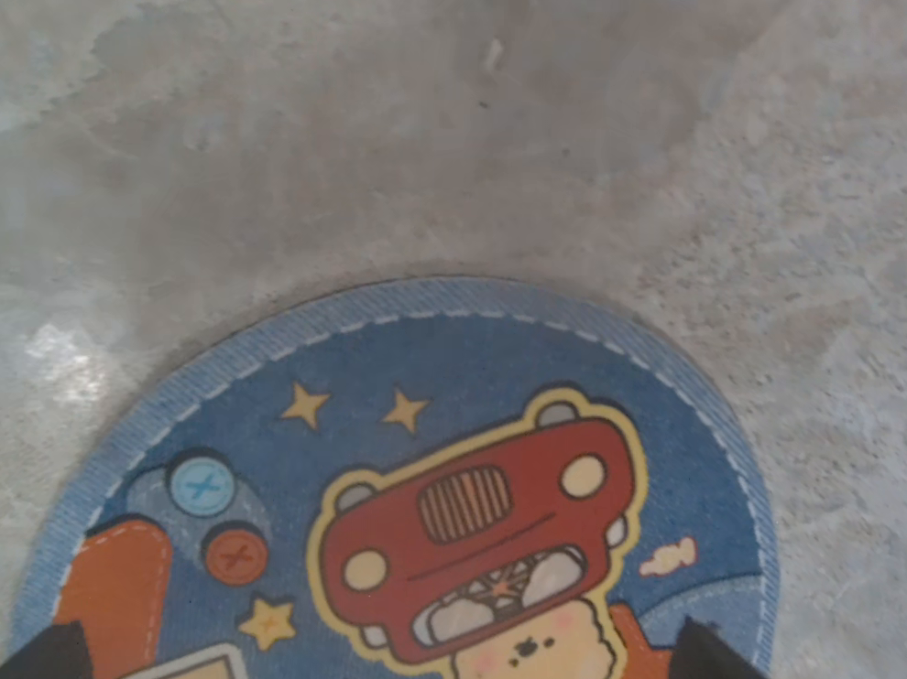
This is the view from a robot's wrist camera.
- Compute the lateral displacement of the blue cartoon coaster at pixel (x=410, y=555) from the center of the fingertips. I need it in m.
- 0.005m to the right.
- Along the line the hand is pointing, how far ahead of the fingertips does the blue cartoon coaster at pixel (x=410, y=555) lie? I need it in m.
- 0.035m.
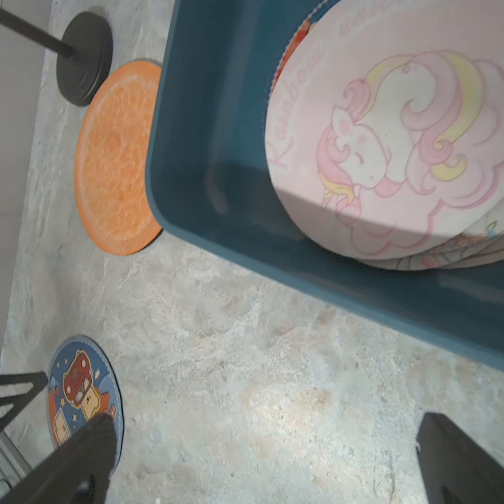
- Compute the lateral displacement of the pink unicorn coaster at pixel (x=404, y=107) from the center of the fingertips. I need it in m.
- 0.090m to the right.
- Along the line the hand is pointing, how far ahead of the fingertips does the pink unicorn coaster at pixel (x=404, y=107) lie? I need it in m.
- 0.169m.
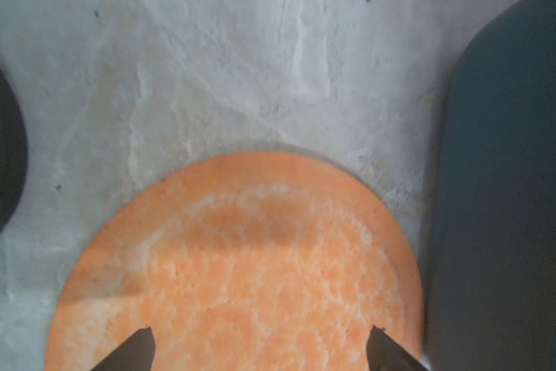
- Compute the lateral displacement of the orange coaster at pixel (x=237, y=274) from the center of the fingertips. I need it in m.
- 0.014m to the left.
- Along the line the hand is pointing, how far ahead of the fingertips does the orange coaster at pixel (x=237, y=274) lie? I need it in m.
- 0.026m.
